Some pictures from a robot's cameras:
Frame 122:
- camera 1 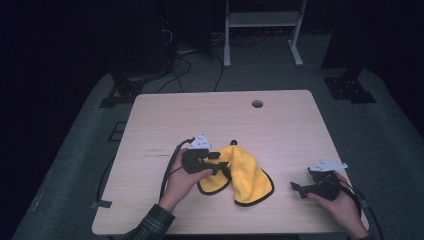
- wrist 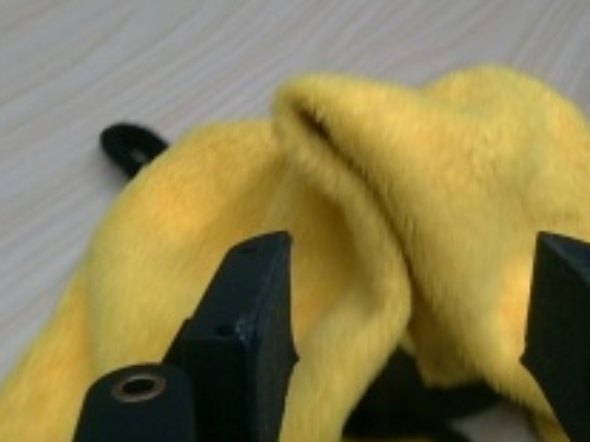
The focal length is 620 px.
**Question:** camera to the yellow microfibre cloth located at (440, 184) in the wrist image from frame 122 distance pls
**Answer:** 6.4 in

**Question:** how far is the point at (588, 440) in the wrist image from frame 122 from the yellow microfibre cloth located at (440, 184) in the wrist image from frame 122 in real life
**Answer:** 3.7 in

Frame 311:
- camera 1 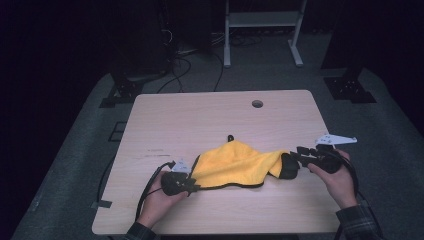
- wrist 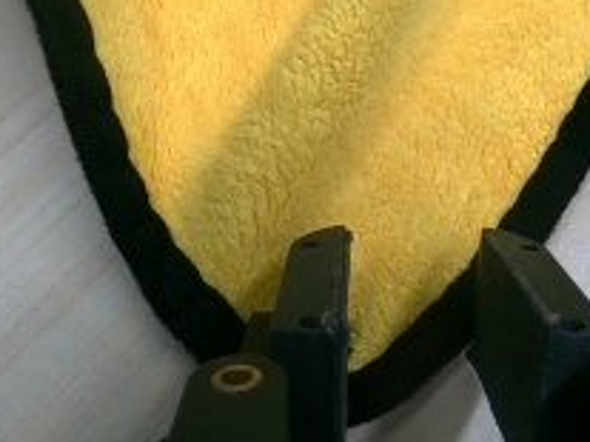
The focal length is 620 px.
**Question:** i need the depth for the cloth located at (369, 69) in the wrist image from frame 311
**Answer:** 5.2 in

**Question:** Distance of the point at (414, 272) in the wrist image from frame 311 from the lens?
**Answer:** 4.7 in

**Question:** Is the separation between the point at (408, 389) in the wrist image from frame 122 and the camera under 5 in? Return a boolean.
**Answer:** false

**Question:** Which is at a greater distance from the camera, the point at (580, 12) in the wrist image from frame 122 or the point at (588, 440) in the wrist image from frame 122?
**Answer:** the point at (580, 12) in the wrist image from frame 122

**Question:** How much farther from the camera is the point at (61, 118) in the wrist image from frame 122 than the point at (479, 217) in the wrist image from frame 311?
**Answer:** 5.2 in

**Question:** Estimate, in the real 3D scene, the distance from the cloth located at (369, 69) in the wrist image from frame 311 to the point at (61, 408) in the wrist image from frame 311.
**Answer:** 3.5 in

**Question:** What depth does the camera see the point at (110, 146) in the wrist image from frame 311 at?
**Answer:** 4.7 in

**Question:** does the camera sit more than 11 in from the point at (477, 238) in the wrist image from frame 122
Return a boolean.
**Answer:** false

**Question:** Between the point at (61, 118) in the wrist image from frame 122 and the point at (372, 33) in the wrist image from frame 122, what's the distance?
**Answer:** 5.9 in

